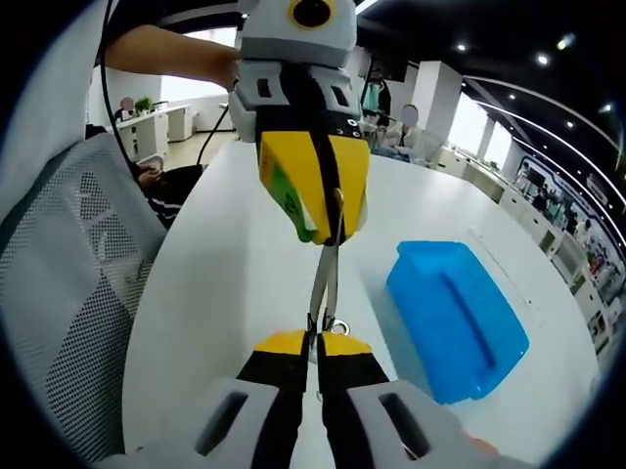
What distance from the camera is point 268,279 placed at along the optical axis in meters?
0.20

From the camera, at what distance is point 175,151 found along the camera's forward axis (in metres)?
2.57

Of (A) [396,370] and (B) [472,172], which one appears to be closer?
(A) [396,370]

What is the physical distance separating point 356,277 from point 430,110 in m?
4.19

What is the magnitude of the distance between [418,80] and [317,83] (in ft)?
15.38

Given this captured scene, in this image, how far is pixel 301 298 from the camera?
18.8 cm

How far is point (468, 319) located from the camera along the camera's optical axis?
0.18 metres

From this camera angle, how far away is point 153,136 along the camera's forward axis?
2.01m

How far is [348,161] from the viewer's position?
0.08 meters

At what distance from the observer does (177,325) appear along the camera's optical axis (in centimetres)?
13.7

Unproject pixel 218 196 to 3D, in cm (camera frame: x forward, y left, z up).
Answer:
(30.3, 15.3, 6.7)

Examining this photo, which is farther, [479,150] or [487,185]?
[479,150]

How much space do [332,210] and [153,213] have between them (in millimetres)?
246

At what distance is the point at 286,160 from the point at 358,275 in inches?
6.89

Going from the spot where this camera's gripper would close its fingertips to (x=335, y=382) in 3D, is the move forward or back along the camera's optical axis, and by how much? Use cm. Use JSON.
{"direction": "back", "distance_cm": 5.7}

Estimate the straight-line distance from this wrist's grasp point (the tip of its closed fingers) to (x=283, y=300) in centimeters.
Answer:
6.6

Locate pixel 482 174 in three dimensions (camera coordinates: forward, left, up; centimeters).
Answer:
(219.8, -249.1, 95.6)

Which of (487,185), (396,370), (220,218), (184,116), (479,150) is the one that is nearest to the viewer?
(396,370)

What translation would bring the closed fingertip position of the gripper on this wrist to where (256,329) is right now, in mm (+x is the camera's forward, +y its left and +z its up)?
(29, 51, -13)

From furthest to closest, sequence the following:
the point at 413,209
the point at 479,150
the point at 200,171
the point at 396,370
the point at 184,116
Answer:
the point at 479,150 > the point at 184,116 > the point at 200,171 > the point at 413,209 > the point at 396,370

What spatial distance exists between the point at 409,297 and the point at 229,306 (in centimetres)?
16.5

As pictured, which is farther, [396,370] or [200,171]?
[200,171]

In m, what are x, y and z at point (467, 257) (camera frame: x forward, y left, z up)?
(0.213, -0.196, -0.024)

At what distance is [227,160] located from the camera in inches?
17.07

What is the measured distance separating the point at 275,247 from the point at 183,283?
11.1 centimetres

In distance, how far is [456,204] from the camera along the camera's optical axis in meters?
0.49

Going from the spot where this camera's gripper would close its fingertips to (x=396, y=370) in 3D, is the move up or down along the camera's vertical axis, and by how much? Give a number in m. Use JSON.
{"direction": "down", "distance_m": 0.051}
